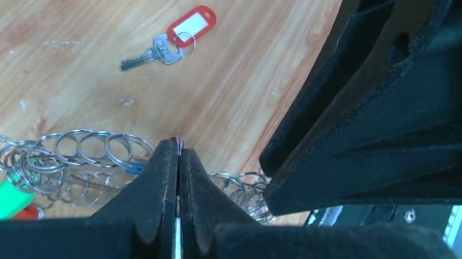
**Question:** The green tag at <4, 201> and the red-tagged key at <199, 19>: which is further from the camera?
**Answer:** red-tagged key

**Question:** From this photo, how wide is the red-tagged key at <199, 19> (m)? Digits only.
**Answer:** 0.021

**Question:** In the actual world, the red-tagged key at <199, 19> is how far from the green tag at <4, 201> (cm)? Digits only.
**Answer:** 20.2

